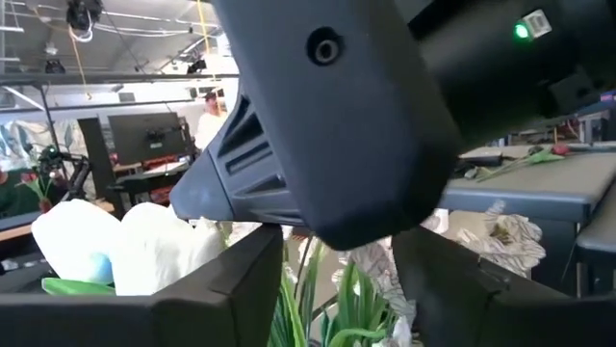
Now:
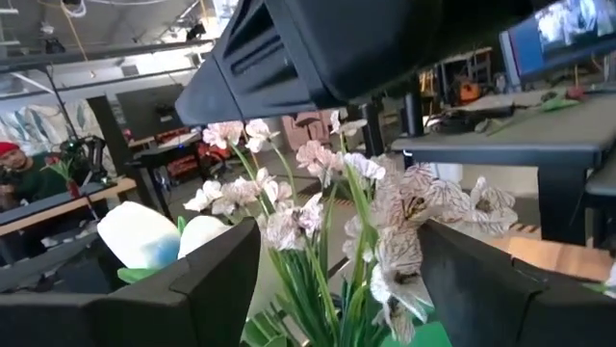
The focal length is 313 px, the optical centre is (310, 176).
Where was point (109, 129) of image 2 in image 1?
[95, 152]
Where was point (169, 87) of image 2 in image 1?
[164, 114]
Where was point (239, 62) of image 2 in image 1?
moved
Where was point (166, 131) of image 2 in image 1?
[155, 158]
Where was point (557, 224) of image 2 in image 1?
[549, 277]
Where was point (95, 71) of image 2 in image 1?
[92, 94]
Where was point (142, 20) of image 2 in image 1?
[146, 51]
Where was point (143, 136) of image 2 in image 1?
[130, 162]
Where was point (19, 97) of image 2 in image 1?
[9, 112]
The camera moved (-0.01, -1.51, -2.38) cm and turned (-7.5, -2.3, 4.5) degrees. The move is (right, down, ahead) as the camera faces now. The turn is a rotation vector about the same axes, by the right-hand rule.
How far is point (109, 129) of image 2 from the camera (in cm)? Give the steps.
Same point in image 1: (95, 152)
Lens distortion: small
With the camera's turn undone = (95, 152) rotated by (7.5, 2.3, -4.5) degrees = (107, 128)
Disparity in x = 107 - 109 = -2 px, too small to triangulate
Depth by eye ~ 402.0 cm
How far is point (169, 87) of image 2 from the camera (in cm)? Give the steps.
Same point in image 1: (164, 114)
Lens distortion: small
With the camera's turn undone = (164, 114) rotated by (7.5, 2.3, -4.5) degrees = (169, 83)
Disparity in y = 83 - 87 = -4 px, too small to triangulate
Depth by eye ~ 286.5 cm
